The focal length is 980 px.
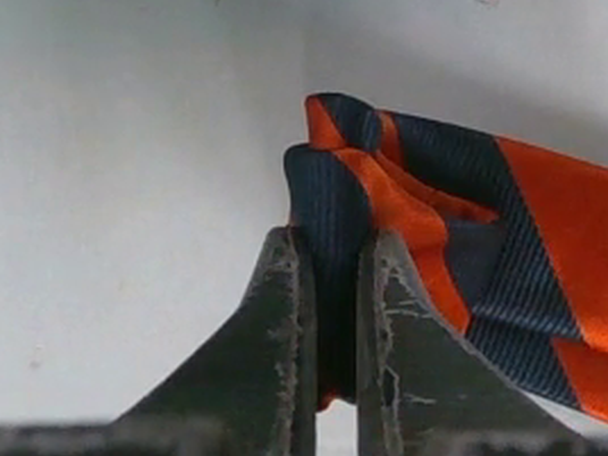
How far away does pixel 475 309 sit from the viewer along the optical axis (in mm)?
190

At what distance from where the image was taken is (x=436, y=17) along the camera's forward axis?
0.206 metres

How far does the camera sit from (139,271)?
21.7cm

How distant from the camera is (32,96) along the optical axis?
0.224 meters

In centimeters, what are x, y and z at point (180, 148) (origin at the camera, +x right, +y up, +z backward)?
(-2.7, 1.8, -21.7)

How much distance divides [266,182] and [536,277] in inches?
2.44

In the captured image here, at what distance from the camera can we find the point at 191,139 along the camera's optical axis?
21.6cm

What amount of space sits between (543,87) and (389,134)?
3.9cm

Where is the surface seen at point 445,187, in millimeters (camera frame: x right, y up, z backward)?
(28, 8, -189)

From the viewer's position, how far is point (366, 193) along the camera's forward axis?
0.141 m

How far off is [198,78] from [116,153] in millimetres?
25

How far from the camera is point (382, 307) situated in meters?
0.109

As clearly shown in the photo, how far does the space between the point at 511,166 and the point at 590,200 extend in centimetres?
1.7

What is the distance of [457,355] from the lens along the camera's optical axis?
0.316ft

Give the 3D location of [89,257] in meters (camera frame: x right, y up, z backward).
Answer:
(-0.047, -0.006, -0.220)

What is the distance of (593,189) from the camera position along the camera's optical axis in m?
0.188

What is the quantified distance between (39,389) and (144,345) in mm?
25
